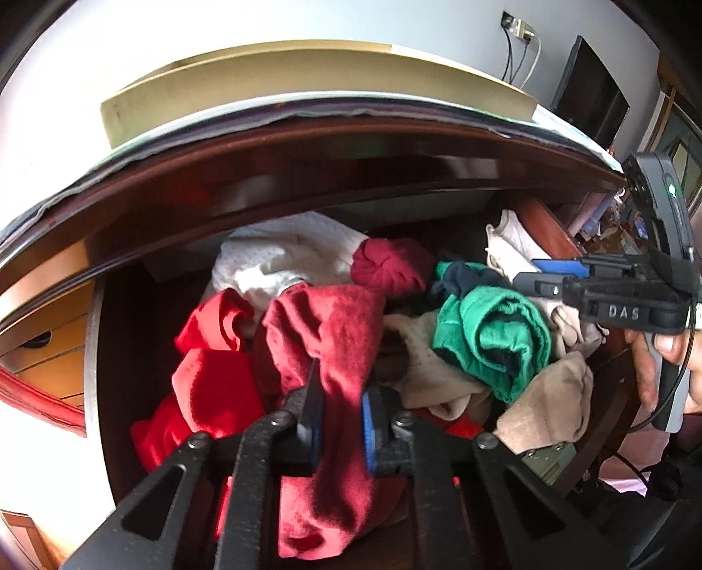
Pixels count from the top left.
- Point (350, 332) and point (399, 439): which is further from the camera?
- point (350, 332)
- Which has the larger depth value, point (281, 313) or point (551, 322)?
- point (551, 322)
- What's the distance from my viewpoint to point (320, 525)?
- around 6.9 centimetres
- For my depth test, please say which of point (314, 389) and point (226, 445) is the farther object.
- point (314, 389)
- Between point (281, 313) and point (320, 525), how far is it?
- around 8.5 centimetres
- How far do you reckon point (551, 322) is from point (314, 389)?
- around 18.0 centimetres
